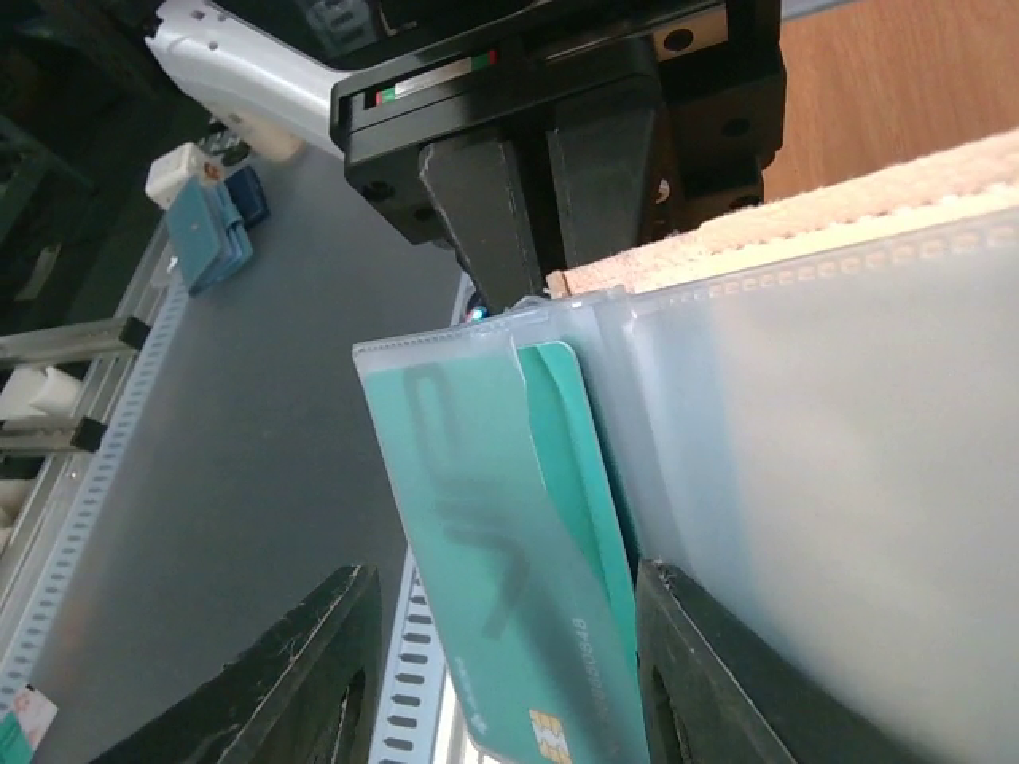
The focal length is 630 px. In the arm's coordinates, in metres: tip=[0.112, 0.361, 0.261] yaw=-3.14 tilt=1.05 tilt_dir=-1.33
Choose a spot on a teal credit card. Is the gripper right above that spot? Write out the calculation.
Teal credit card: at (510, 557)
Spot straight below the gripper: (542, 617)
Offset right in the image ≈ -0.005 m
Offset up in the image ≈ 0.010 m
Image right, in the arm's axes = (cos(yaw), sin(yaw)) = (cos(-3.14), sin(-3.14)) = (-1.000, -0.002)
Image up, in the arm's axes = (-sin(yaw), cos(yaw)) = (0.002, -1.000)
Move = offset right × image right + offset up × image up = -0.005 × (-1.000, -0.002) + 0.010 × (0.002, -1.000) = (0.005, -0.010) m
Goal = tip + move = (0.112, 0.361) + (0.005, -0.010) = (0.117, 0.351) m
Length of the move = √(0.005² + (-0.010)²) = 0.011 m
Lined up (within 0.02 m)? 0.011 < 0.02, so yes
